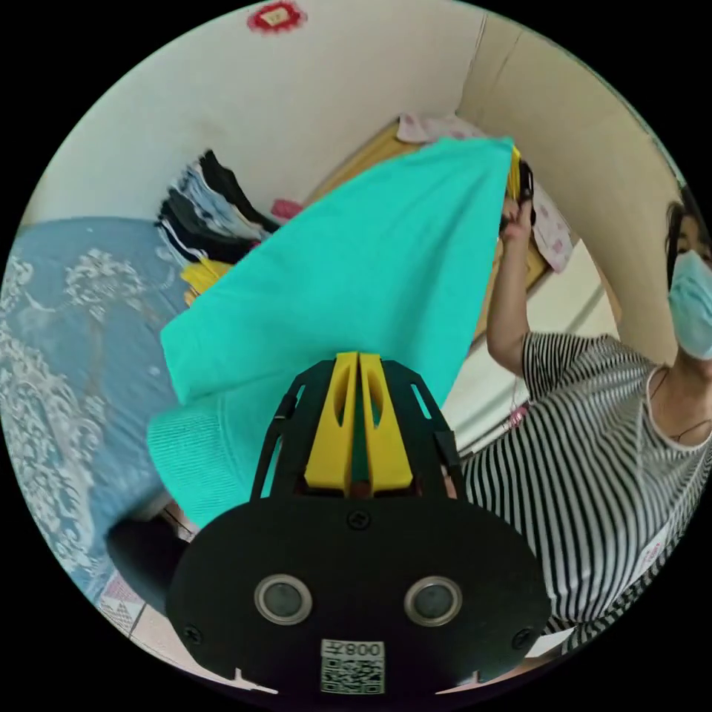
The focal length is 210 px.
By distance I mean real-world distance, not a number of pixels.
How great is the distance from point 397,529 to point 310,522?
23 millimetres

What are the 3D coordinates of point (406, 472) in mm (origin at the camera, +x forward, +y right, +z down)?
(64, 16, 37)

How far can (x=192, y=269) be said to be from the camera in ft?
1.646

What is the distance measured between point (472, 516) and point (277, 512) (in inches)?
2.19

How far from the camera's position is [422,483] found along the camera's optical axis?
0.198 ft

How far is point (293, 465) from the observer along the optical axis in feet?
0.212

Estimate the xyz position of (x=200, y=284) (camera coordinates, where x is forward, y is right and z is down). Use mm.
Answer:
(507, -487, -243)

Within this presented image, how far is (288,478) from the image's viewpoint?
6.1cm

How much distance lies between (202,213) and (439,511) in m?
0.946

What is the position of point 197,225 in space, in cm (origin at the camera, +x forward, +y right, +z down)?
(51.9, -58.4, -49.8)

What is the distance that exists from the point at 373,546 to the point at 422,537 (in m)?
0.013

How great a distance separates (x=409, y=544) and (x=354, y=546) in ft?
0.047

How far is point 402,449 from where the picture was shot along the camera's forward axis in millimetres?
71

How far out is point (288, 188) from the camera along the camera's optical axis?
1.030 m

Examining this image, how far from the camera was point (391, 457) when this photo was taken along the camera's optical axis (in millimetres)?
68

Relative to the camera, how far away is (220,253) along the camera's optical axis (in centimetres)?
67.6

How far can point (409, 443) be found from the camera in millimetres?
73
